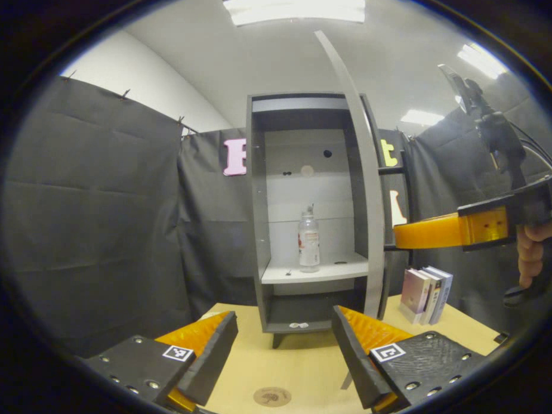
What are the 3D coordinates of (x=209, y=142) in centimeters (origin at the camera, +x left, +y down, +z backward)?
(52.9, -58.8, -138.0)

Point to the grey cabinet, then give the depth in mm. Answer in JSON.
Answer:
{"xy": [257, 233], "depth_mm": 552}

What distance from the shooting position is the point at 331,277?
505 mm

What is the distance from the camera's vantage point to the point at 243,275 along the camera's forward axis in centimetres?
114.1

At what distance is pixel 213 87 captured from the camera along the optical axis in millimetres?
2242

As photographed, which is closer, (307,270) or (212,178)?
(307,270)

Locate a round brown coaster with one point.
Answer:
[271, 396]

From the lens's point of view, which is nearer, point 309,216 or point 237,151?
point 309,216

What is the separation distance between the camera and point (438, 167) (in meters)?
1.04

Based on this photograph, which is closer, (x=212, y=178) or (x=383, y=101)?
(x=212, y=178)

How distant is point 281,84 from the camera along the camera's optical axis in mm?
2265

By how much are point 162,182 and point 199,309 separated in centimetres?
104.6

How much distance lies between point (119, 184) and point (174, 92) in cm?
168.2

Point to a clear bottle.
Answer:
(308, 240)

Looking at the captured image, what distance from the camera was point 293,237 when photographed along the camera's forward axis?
81.8 centimetres

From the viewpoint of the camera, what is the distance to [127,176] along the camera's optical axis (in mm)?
858

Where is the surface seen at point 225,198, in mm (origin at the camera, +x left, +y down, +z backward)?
(338, -67, -1252)

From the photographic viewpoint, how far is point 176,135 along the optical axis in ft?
4.29

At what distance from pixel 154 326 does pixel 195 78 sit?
10.161 feet

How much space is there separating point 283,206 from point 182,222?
795 millimetres
